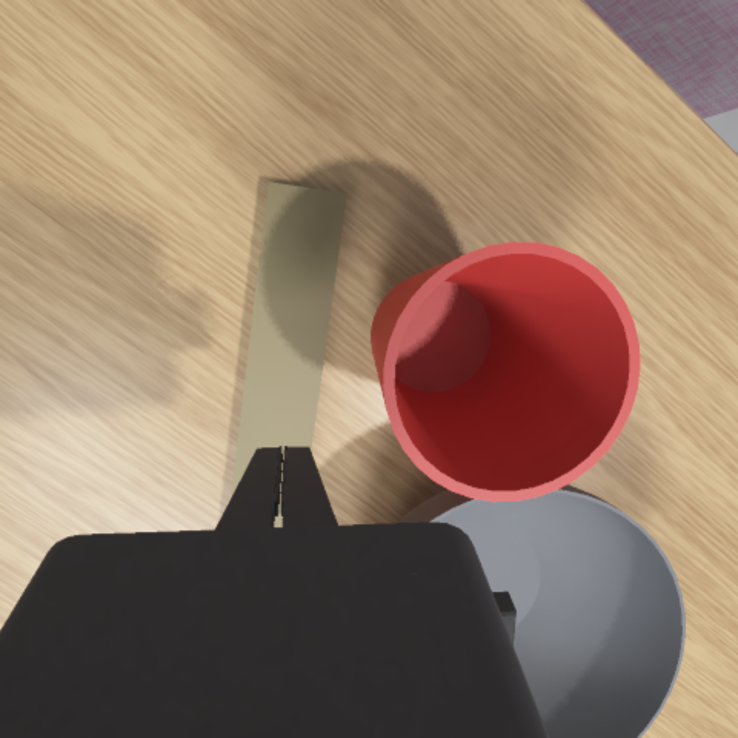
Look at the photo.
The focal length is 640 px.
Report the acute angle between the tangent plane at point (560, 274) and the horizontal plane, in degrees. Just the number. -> 82
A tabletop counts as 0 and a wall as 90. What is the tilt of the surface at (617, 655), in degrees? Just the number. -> 62
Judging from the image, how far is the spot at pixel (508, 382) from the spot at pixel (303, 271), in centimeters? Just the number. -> 8.4
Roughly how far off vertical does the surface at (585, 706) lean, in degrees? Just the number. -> 25
